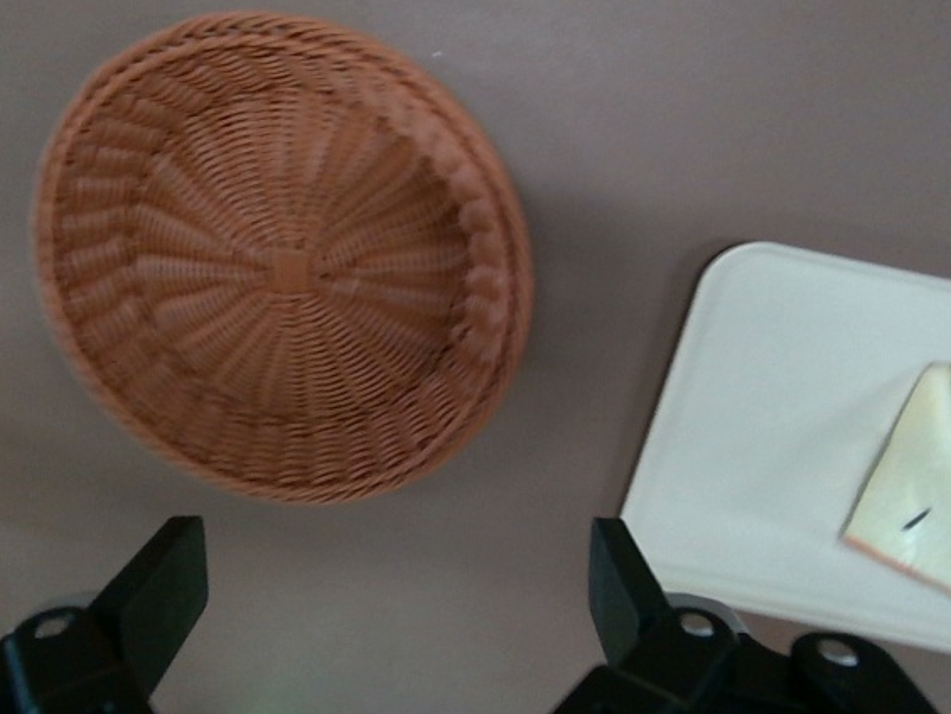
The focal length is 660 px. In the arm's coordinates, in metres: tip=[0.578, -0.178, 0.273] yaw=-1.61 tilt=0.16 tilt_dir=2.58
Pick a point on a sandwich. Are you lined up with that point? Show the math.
Sandwich: at (931, 478)
Going straight down, the gripper lands at: (462, 278)
Error right in the image ≈ 0.319 m
Error up in the image ≈ -0.143 m
Image right, in the arm's axes = (cos(yaw), sin(yaw)) = (cos(-1.61), sin(-1.61)) = (-0.039, -0.999)
Image up, in the arm's axes = (-sin(yaw), cos(yaw)) = (0.999, -0.039)
Move = error right * image right + error up * image up = 0.319 * (-0.039, -0.999) + (-0.143) * (0.999, -0.039) = (-0.155, -0.313) m
Target = tip + move = (0.578, -0.178) + (-0.155, -0.313) = (0.423, -0.491) m
Length of the move = sqrt((-0.155)^2 + (-0.313)^2) = 0.349 m
Lined up (within 0.02 m)? 0.349 >= 0.02, so no
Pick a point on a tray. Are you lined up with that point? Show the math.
Tray: at (768, 412)
Going straight down, the gripper lands at: (462, 278)
Error right in the image ≈ 0.204 m
Error up in the image ≈ -0.096 m
Image right, in the arm's axes = (cos(yaw), sin(yaw)) = (cos(-1.61), sin(-1.61)) = (-0.039, -0.999)
Image up, in the arm's axes = (-sin(yaw), cos(yaw)) = (0.999, -0.039)
Move = error right * image right + error up * image up = 0.204 * (-0.039, -0.999) + (-0.096) * (0.999, -0.039) = (-0.104, -0.200) m
Target = tip + move = (0.578, -0.178) + (-0.104, -0.200) = (0.474, -0.378) m
Length of the move = sqrt((-0.104)^2 + (-0.200)^2) = 0.225 m
Lined up (within 0.02 m)? 0.225 >= 0.02, so no
